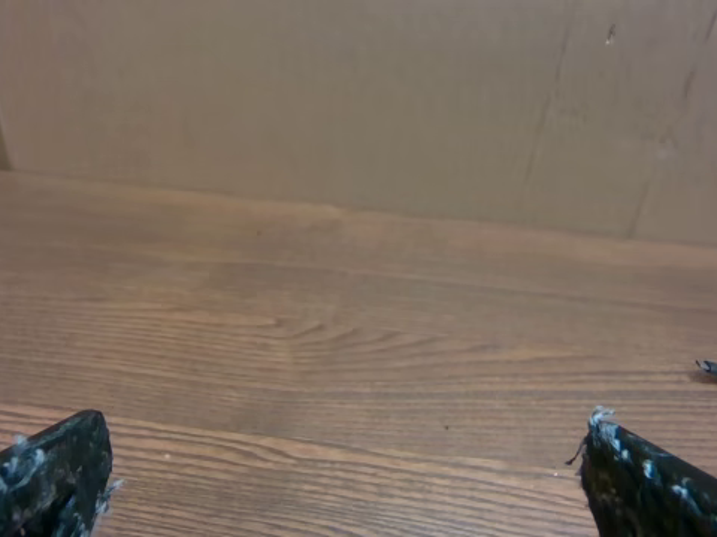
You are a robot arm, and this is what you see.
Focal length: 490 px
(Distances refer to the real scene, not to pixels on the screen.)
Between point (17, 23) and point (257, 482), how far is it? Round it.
approx 60 cm
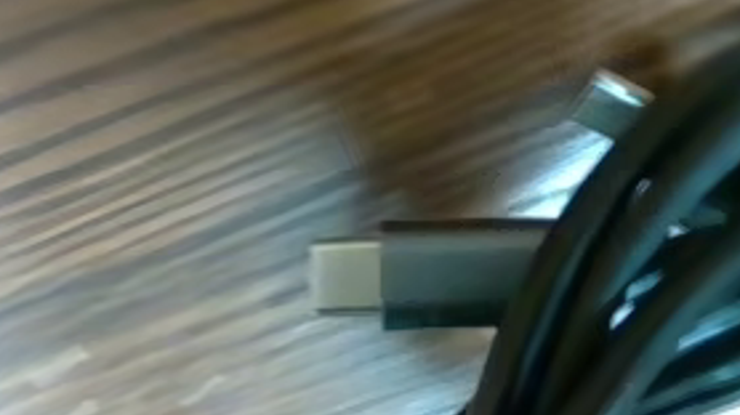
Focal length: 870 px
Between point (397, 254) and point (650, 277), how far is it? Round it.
approx 3 cm
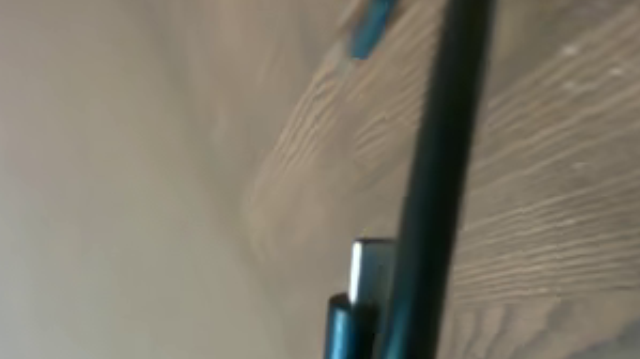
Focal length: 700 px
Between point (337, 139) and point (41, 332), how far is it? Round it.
approx 55 cm
